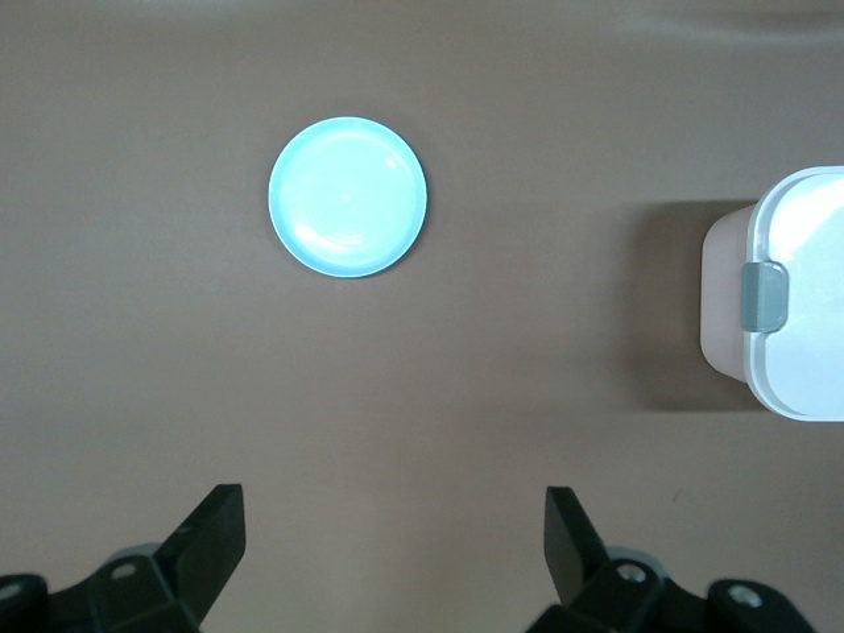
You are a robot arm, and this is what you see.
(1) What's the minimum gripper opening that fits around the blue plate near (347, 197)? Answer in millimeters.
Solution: 187 millimeters
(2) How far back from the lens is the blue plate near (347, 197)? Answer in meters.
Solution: 0.609 meters
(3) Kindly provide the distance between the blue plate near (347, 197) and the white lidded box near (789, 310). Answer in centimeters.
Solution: 47.2 centimeters
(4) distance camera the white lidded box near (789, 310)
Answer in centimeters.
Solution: 46.6 centimeters
